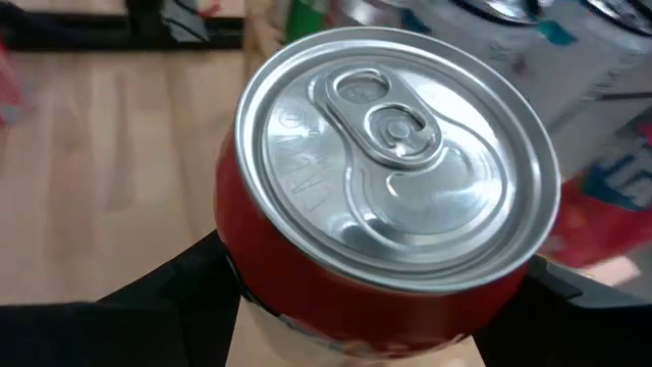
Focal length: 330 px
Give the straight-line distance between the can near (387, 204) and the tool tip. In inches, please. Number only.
1.9
